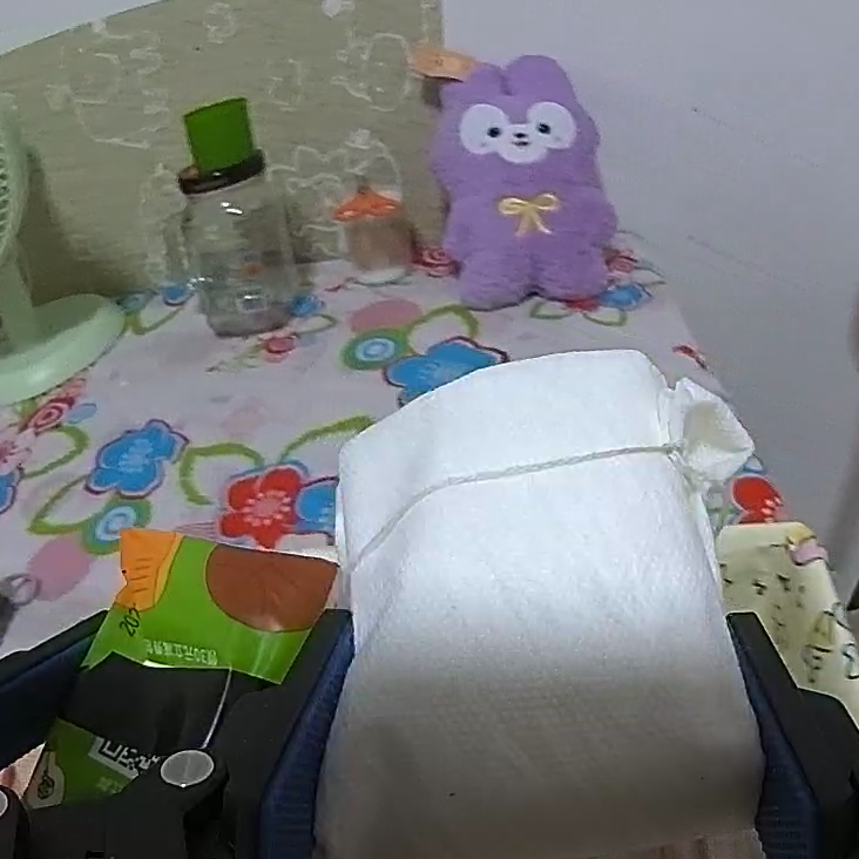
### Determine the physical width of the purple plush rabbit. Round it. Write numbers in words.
Twelve centimetres.

